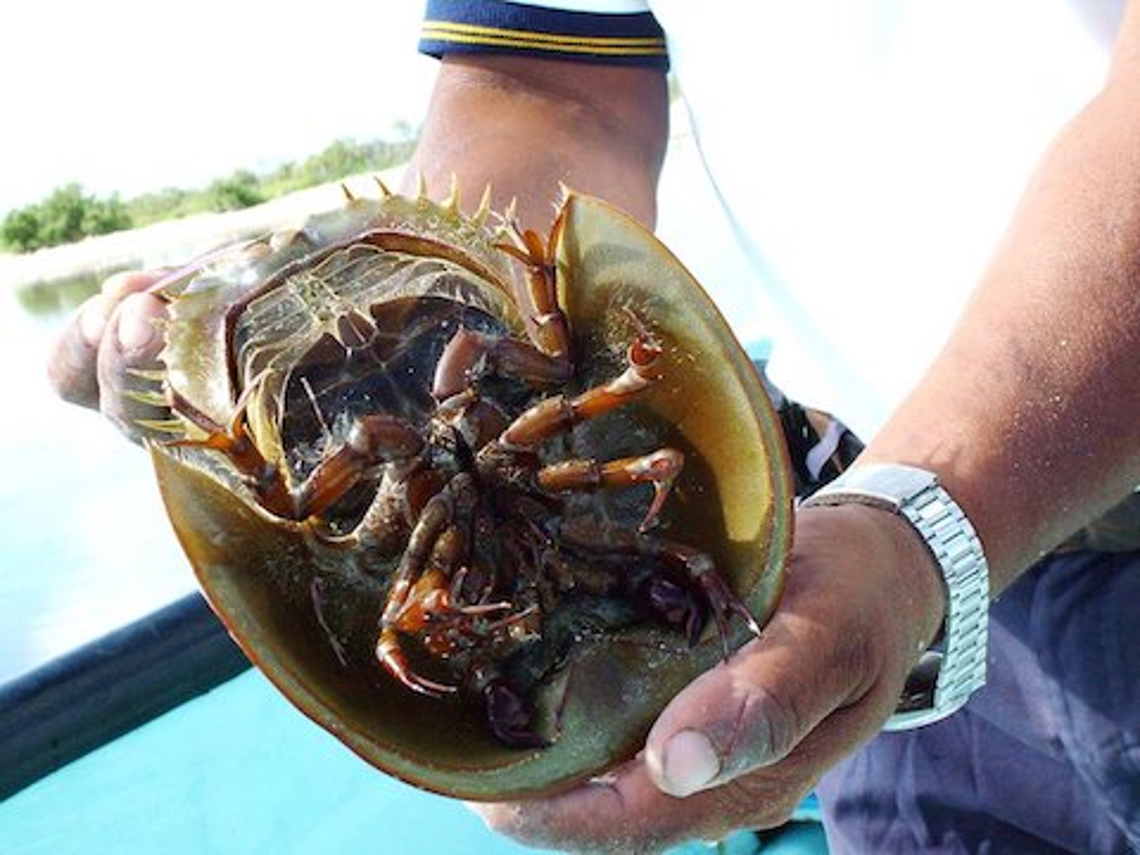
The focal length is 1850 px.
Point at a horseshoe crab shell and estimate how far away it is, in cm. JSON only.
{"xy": [597, 668], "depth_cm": 48.0}
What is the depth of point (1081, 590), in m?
0.62
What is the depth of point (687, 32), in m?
0.69
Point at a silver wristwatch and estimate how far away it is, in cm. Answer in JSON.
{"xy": [958, 575], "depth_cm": 49.7}
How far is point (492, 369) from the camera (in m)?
0.49
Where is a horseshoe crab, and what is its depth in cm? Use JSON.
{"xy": [469, 483], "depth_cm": 48.6}
